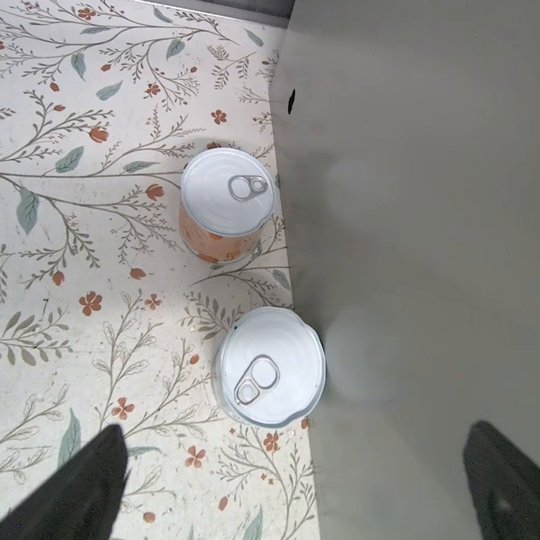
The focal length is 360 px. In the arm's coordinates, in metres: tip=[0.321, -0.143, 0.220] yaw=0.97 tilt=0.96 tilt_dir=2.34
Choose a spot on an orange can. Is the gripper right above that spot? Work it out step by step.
Orange can: pixel (227, 198)
Spot straight below the gripper: (217, 436)
Offset right in the image ≈ -0.012 m (as if seen from straight overhead; perspective puts the point's pixel right of the landing spot)
Offset up in the image ≈ 0.158 m
Image right, in the arm's axes = (cos(yaw), sin(yaw)) = (cos(0.97), sin(0.97)) = (0.565, 0.825)
Image up, in the arm's axes = (-sin(yaw), cos(yaw)) = (-0.825, 0.565)
Move = offset right × image right + offset up × image up = -0.012 × (0.565, 0.825) + 0.158 × (-0.825, 0.565) = (-0.137, 0.079) m
Goal = tip + move = (0.321, -0.143) + (-0.137, 0.079) = (0.184, -0.064) m
Distance to move = √((-0.137)² + 0.079²) = 0.158 m
Lined up (within 0.02 m)? 0.158 ≥ 0.02, so no
